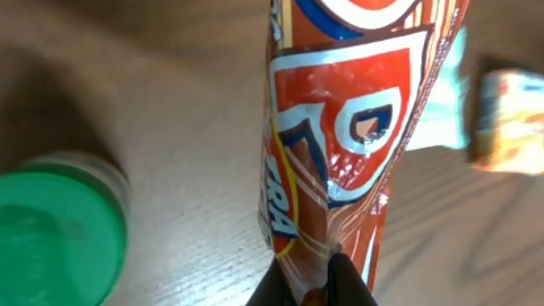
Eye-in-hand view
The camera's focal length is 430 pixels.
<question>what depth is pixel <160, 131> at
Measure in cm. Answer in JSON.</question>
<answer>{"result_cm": 26}</answer>
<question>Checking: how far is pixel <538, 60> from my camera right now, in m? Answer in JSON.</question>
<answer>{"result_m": 0.33}</answer>
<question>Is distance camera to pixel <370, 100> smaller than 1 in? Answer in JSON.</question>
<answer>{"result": false}</answer>
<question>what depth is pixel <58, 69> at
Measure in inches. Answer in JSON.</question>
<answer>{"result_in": 10}</answer>
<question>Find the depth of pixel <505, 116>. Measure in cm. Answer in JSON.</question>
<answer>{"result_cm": 29}</answer>
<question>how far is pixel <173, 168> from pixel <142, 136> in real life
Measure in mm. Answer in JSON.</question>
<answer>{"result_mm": 26}</answer>
